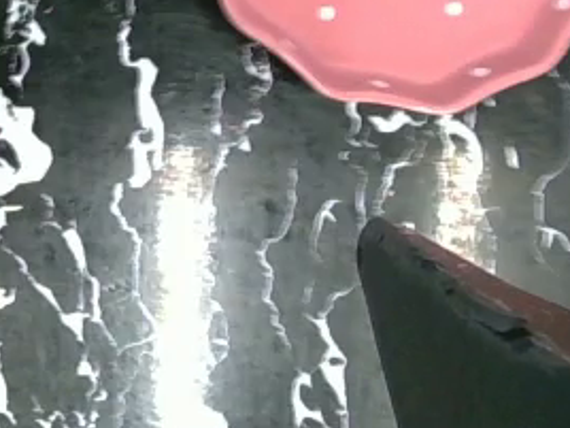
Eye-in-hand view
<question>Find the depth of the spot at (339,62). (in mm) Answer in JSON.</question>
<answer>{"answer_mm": 345}</answer>
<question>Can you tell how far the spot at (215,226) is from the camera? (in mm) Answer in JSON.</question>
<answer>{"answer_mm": 350}</answer>
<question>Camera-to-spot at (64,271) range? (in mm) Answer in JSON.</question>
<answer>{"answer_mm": 331}</answer>
